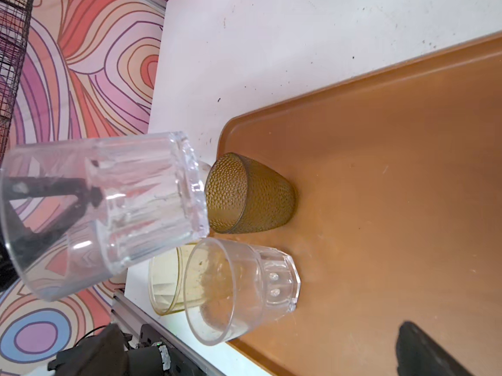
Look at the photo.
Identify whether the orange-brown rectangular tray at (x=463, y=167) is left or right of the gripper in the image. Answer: Right.
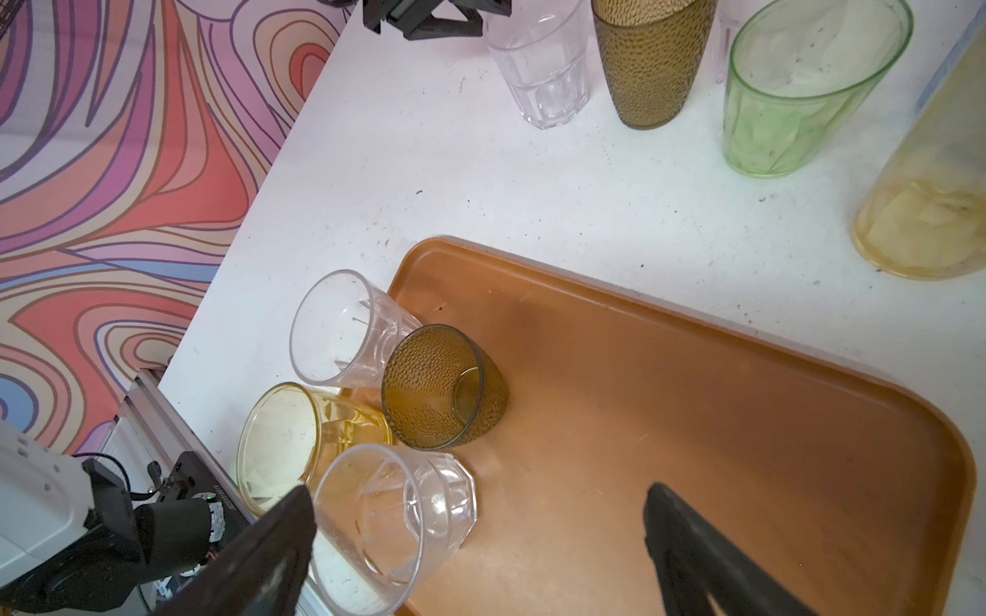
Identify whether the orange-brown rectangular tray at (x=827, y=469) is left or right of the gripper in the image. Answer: Right.
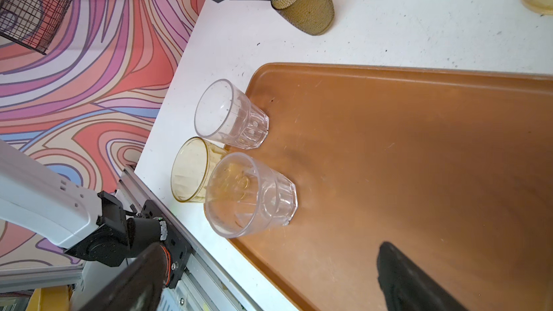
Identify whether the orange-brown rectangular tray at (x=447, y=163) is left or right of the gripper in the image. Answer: Right.
